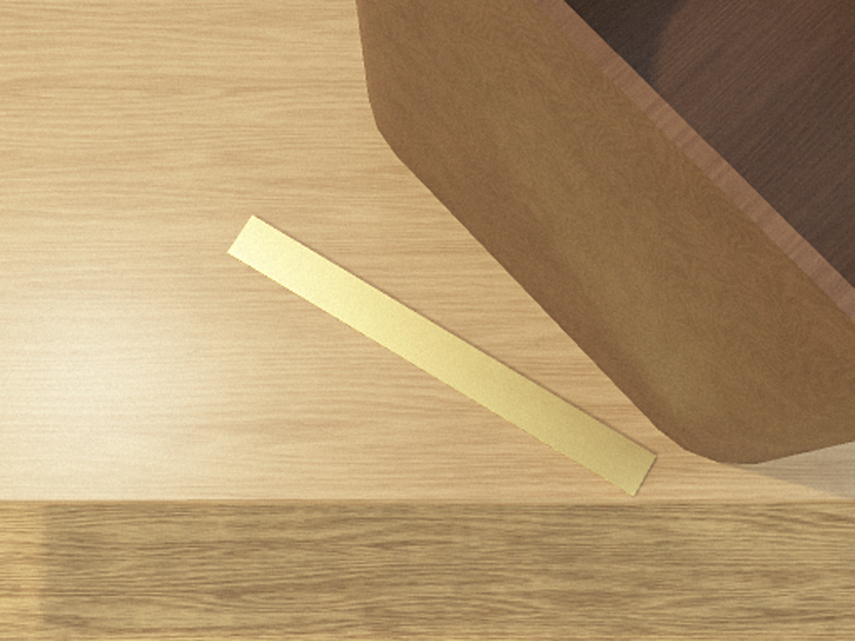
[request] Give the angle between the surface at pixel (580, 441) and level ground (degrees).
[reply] 0
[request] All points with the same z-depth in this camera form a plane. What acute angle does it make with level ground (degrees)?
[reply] 11
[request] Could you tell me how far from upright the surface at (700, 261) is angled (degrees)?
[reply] 0
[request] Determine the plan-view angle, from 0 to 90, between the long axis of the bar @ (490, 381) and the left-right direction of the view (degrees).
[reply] 31
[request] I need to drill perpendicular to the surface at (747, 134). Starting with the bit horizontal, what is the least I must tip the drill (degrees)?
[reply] 90
